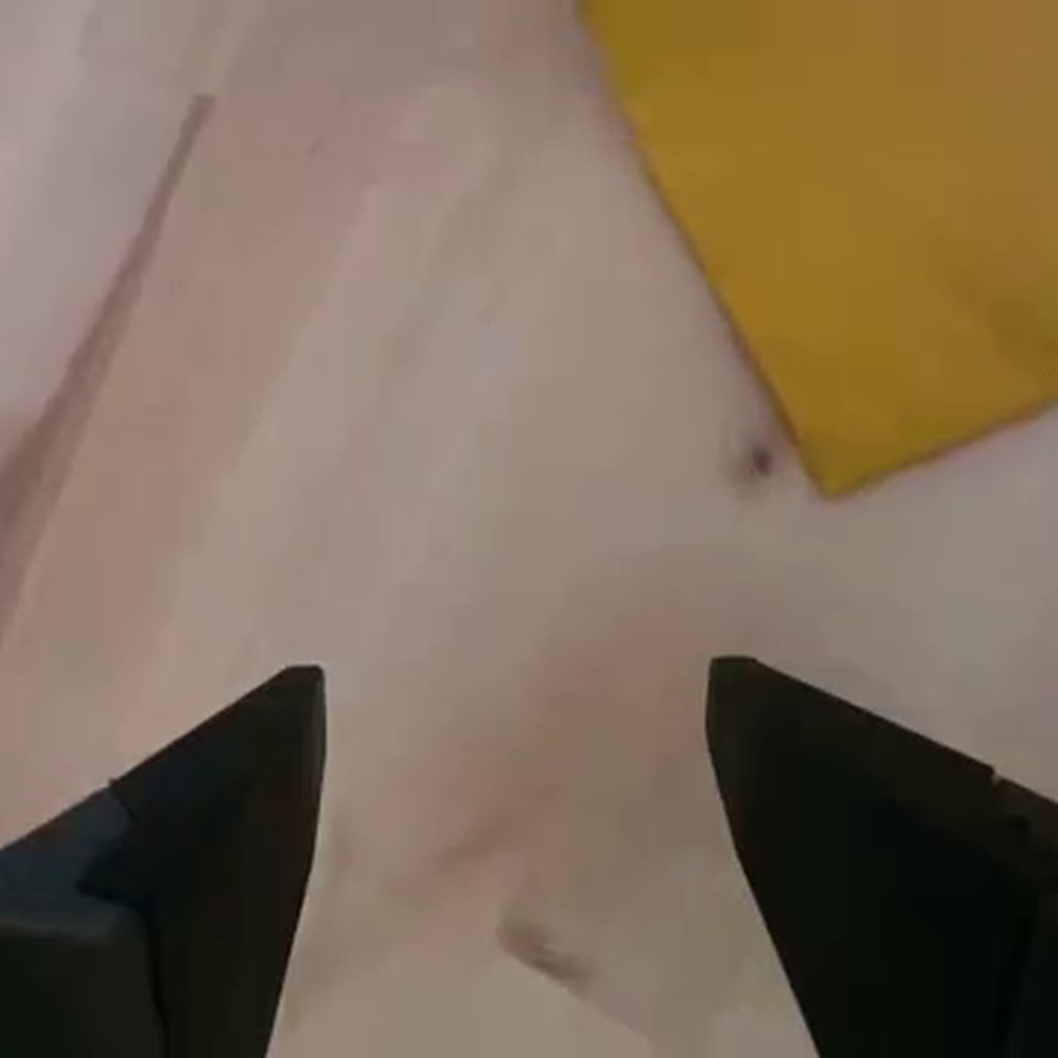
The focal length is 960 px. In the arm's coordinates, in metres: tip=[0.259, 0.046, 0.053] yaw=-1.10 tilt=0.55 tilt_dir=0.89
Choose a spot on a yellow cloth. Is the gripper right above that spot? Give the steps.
Yellow cloth: pixel (997, 189)
Going straight down, the gripper lands at: (578, 695)
Offset right in the picture ≈ 0.073 m
Offset up in the picture ≈ 0.083 m
Picture right, in the arm's axes = (cos(yaw), sin(yaw)) = (cos(-1.10), sin(-1.10)) = (0.454, -0.891)
Picture up, in the arm's axes = (-sin(yaw), cos(yaw)) = (0.891, 0.454)
Move = offset right · picture right + offset up · picture up = 0.073 · (0.454, -0.891) + 0.083 · (0.891, 0.454) = (0.107, -0.027) m
Target = tip + move = (0.259, 0.046) + (0.107, -0.027) = (0.366, 0.019) m
Distance to move = √(0.107² + (-0.027)²) = 0.110 m
Lined up (within 0.02 m)? 0.110 ≥ 0.02, so no
